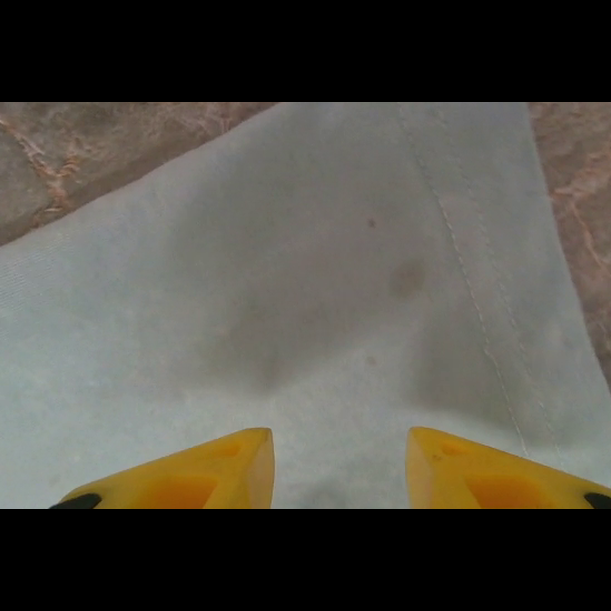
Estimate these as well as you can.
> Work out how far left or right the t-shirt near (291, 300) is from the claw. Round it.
0.01m to the left
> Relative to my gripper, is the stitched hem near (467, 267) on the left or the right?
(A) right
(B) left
A
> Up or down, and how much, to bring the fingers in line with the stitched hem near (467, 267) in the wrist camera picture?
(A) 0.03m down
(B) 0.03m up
B
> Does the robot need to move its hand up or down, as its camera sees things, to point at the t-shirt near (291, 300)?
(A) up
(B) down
A
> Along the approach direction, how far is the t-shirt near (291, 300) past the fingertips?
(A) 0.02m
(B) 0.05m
A
